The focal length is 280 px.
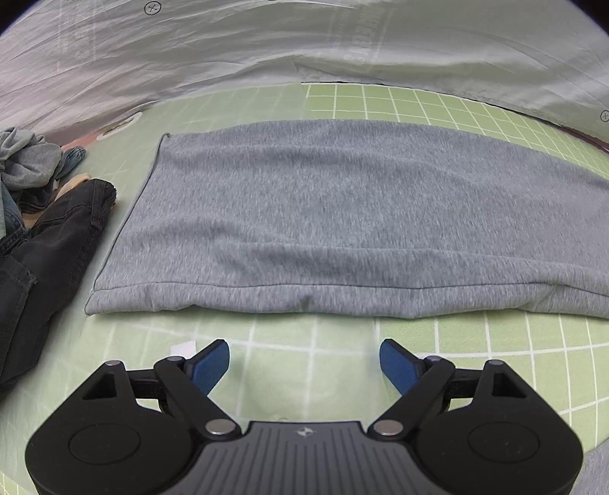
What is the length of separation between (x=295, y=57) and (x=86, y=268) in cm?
40.9

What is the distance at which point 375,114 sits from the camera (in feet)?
1.007

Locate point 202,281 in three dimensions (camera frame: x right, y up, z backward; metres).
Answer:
(-0.071, -0.002, -0.192)

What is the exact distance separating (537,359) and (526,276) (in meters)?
0.061

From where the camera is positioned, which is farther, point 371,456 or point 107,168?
point 107,168

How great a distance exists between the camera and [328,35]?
314 millimetres

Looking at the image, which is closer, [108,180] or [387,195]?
[387,195]

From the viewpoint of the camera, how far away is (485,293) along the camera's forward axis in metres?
0.165

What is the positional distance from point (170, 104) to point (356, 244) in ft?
1.436

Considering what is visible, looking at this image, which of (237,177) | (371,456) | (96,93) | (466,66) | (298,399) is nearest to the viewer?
(371,456)

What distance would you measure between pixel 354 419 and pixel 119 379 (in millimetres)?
125

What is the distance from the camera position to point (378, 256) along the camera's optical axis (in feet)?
0.569

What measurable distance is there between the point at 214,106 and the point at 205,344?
14.25 inches

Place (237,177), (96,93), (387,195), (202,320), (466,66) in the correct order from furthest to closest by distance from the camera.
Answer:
(96,93)
(466,66)
(237,177)
(387,195)
(202,320)

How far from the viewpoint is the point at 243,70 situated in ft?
1.206

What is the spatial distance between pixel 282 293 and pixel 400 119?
27.5cm

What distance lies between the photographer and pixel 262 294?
0.590ft

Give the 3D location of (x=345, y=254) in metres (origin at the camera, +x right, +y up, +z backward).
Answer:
(0.026, 0.016, -0.176)

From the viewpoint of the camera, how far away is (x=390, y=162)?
0.240 metres

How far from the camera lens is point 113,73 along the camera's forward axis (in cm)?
32.3

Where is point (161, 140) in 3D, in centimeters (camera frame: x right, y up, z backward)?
(-17.5, 17.2, -29.1)

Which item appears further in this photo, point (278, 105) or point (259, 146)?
point (278, 105)

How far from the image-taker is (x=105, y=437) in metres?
0.047
